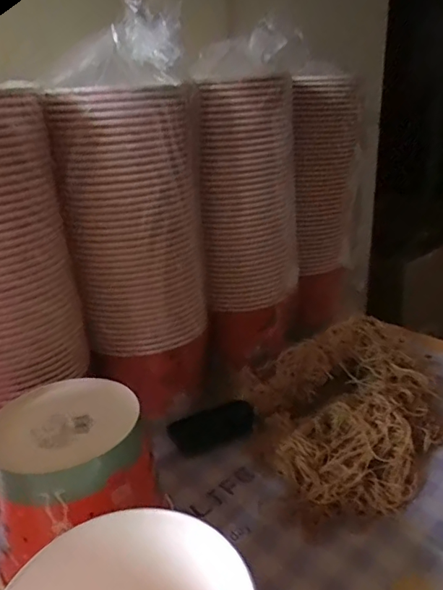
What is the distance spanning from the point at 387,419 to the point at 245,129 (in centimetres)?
38.3

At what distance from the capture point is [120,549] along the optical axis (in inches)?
14.15

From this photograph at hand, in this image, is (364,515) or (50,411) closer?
(50,411)

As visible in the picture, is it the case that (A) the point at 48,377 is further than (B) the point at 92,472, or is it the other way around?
(A) the point at 48,377

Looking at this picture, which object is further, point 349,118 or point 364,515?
point 349,118

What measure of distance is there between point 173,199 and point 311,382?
0.973ft

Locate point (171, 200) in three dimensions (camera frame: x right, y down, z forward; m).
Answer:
(-0.055, -0.105, 0.538)

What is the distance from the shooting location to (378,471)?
52.7 centimetres

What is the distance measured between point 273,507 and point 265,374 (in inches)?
8.31

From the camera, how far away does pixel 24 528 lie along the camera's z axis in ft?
1.309

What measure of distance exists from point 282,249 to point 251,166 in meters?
0.127

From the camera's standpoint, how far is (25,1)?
1.189 meters

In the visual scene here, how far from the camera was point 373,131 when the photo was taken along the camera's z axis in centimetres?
110.7

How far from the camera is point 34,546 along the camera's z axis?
0.401 m

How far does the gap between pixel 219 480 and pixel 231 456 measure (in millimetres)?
35

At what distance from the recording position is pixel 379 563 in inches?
17.93

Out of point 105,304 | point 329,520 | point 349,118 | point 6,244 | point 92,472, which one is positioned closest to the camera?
point 92,472

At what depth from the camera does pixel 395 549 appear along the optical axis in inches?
18.29

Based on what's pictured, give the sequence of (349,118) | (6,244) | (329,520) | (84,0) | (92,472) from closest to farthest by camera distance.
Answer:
(92,472), (6,244), (329,520), (349,118), (84,0)

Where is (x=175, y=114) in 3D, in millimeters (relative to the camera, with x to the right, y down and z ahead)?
(-47, -188, 506)

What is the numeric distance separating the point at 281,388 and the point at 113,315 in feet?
0.782

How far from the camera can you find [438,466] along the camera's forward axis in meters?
0.563

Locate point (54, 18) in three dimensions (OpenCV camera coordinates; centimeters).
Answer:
(-40.1, -66.4, 117.2)
